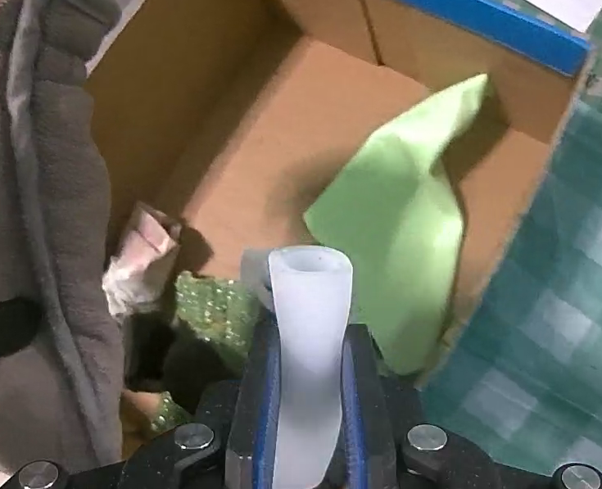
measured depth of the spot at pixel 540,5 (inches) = 25.5
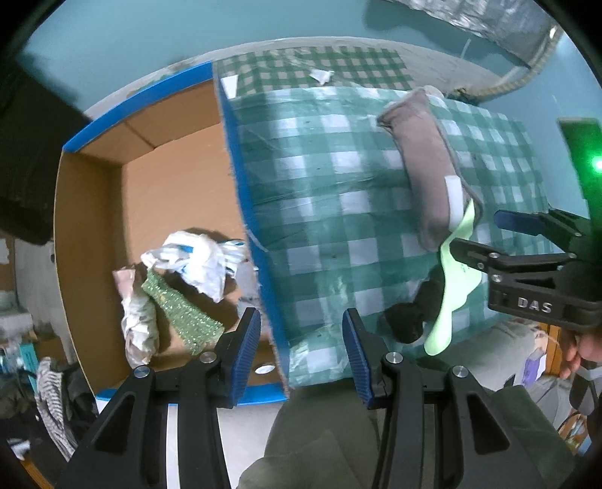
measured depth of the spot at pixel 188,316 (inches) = 8.3
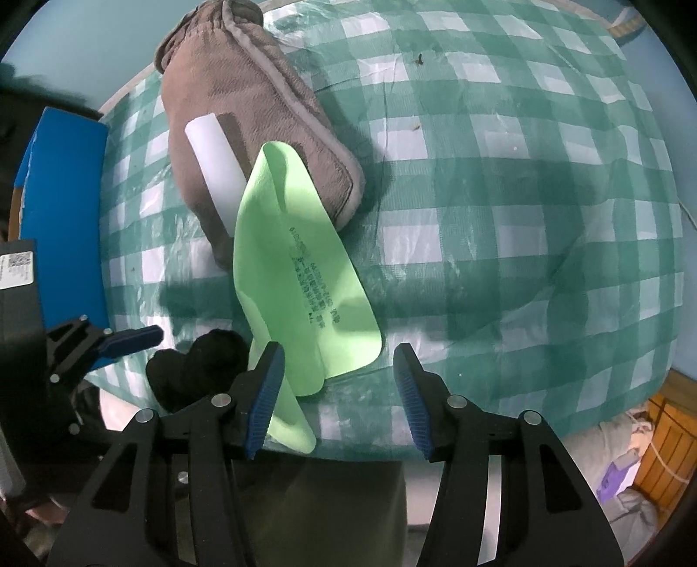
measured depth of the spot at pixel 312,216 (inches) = 5.2
